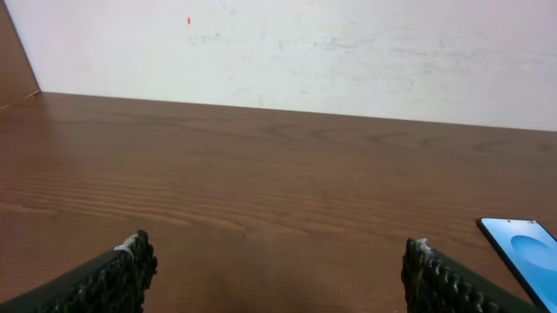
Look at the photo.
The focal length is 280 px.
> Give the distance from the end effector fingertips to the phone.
That's about 0.361 meters.
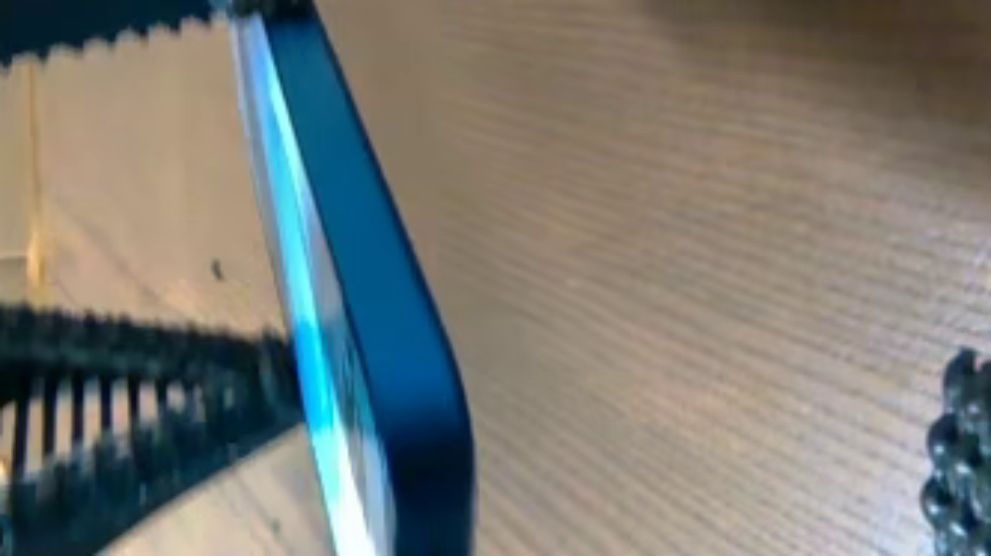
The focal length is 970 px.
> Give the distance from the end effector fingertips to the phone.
That's about 0.031 meters.
